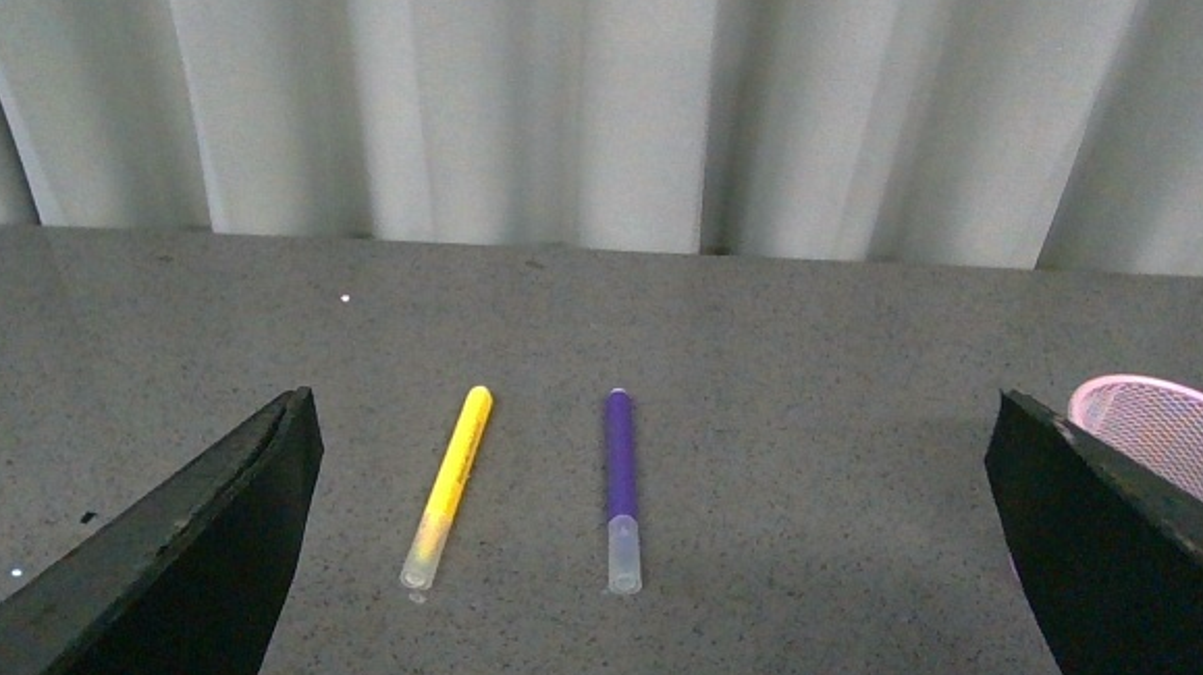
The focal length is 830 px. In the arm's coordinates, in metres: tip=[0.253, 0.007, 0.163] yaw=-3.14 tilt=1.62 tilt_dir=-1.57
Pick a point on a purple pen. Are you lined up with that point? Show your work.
Purple pen: at (618, 484)
Where the gripper would land if lowered straight down: below the image
Error right in the image ≈ 0.023 m
Error up in the image ≈ 0.255 m
Image right, in the arm's axes = (cos(yaw), sin(yaw)) = (cos(-3.14), sin(-3.14)) = (-1.000, -0.002)
Image up, in the arm's axes = (-sin(yaw), cos(yaw)) = (0.002, -1.000)
Move = error right × image right + error up × image up = 0.023 × (-1.000, -0.002) + 0.255 × (0.002, -1.000) = (-0.022, -0.255) m
Target = tip + move = (0.253, 0.007) + (-0.022, -0.255) = (0.231, -0.248) m
Distance to move = √((-0.022)² + (-0.255)²) = 0.256 m
Lined up (within 0.02 m)? 0.256 ≥ 0.02, so no
